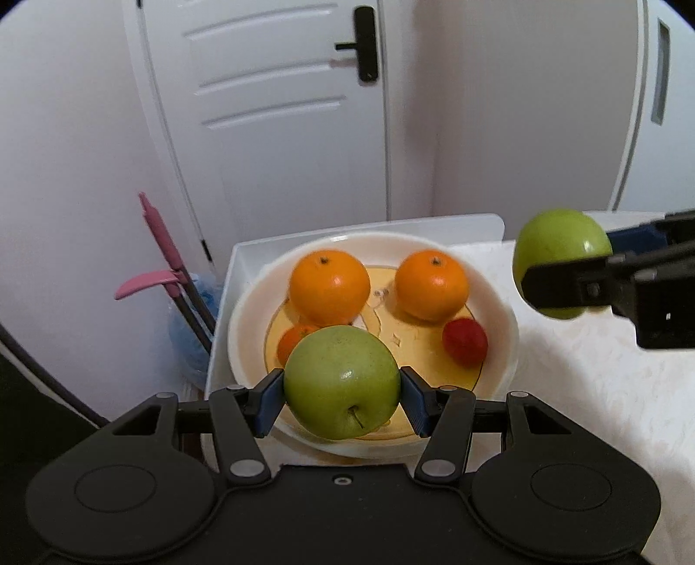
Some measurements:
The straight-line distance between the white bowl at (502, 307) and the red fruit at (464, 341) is 44 millimetres.
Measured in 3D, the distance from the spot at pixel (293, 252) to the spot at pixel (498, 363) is 186 millimetres.
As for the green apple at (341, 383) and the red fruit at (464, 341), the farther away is the red fruit.
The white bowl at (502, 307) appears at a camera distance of 218 millimetres.
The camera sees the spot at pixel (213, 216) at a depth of 1176 millimetres.
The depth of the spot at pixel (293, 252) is 276 millimetres.
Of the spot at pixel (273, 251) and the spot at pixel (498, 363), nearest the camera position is the spot at pixel (498, 363).
